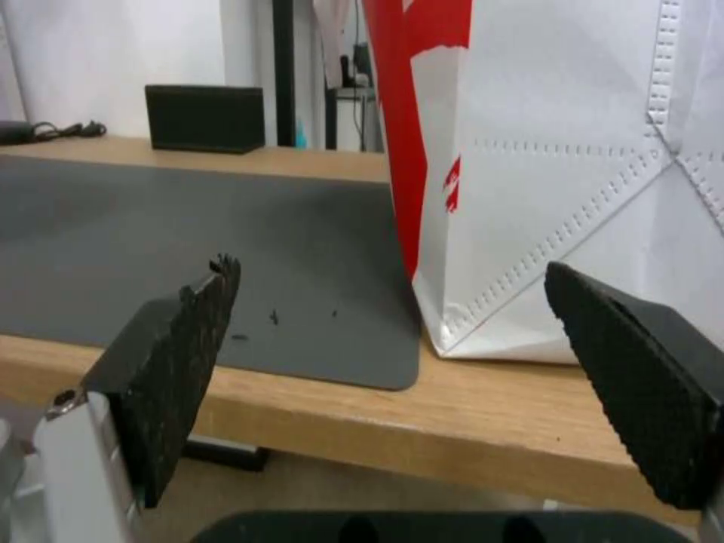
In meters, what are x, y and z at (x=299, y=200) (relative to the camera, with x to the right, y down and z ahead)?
(-0.095, -0.081, 0.569)

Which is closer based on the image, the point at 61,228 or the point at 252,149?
the point at 61,228

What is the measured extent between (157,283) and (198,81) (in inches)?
24.69

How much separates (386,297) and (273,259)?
0.443 ft

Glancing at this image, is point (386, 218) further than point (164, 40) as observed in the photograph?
No

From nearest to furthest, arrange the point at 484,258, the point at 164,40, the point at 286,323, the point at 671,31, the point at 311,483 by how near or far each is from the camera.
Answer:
the point at 671,31
the point at 484,258
the point at 286,323
the point at 164,40
the point at 311,483

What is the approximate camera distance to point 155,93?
0.848 m

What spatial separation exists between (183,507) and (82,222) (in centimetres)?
82.7

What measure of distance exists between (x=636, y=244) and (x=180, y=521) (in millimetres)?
1188

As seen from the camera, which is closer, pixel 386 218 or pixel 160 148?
pixel 386 218

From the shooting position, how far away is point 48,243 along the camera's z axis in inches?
16.82

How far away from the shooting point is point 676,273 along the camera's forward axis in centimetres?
22.9

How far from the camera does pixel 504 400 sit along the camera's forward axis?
25.6cm

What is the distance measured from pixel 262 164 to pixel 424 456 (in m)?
0.647

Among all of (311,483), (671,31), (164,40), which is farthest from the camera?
(311,483)

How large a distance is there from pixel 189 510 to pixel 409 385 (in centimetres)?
105.7

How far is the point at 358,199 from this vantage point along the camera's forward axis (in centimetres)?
58.9

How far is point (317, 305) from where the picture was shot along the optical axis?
13.24 inches

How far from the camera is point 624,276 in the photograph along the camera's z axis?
236mm

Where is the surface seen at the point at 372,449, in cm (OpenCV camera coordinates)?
(0.8, 8.9, 24.2)

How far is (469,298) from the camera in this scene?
251 millimetres

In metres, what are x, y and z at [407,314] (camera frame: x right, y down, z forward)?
(0.043, 0.030, 0.331)

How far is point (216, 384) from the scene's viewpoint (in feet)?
0.835
